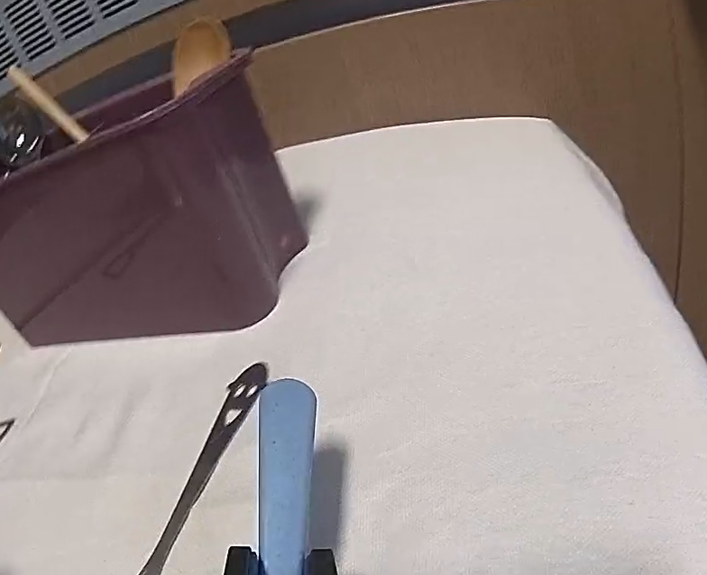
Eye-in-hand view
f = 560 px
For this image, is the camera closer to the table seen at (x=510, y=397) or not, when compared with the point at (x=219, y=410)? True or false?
True.
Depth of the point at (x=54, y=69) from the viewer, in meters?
0.374 meters.
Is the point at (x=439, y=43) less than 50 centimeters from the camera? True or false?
True.
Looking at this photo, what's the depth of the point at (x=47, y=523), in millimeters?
175 millimeters.
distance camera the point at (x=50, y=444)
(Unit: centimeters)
21.5 centimeters.
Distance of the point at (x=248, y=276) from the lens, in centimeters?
23.7 centimeters.
